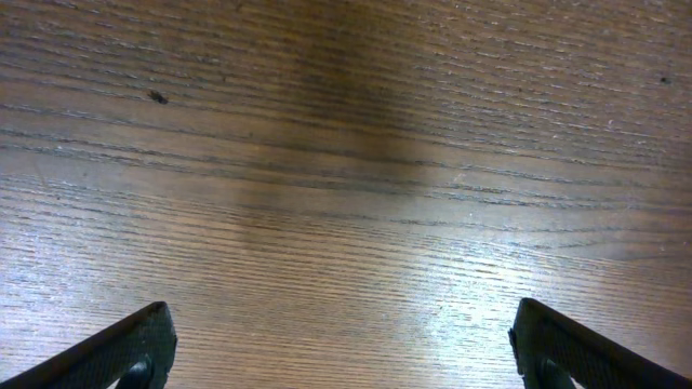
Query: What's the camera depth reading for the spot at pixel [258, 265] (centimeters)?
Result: 12.0 centimeters.
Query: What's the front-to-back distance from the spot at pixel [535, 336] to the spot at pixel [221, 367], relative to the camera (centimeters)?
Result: 5.1 centimeters.
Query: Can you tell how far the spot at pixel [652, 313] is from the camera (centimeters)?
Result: 15.0 centimeters.
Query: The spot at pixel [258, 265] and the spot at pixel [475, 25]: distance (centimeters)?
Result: 10.1 centimeters.
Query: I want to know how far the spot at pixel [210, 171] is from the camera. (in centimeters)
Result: 10.7 centimeters.
